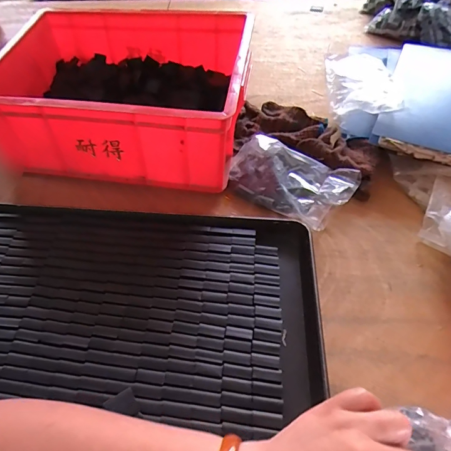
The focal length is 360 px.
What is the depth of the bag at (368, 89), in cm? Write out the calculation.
Endpoints: (327, 89), (401, 89)
Real span: about 12.9 cm
Span in the image = 401 - 327 = 74 px
Distance = focal length * real span / span in the image = 360 * 12.9 / 74 = 62.8 cm
